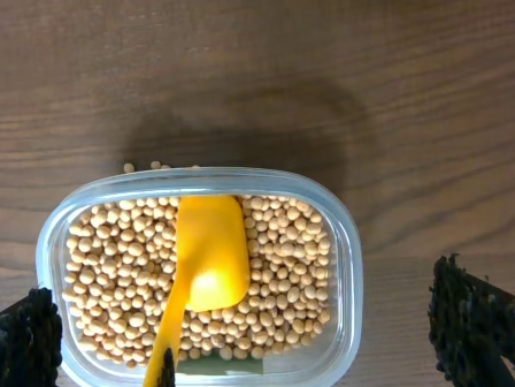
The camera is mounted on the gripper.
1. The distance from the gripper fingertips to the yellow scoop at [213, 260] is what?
The gap is 8.7 cm.
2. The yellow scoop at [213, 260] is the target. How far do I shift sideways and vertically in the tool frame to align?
You'd move 0.9 cm left and 4.1 cm down.
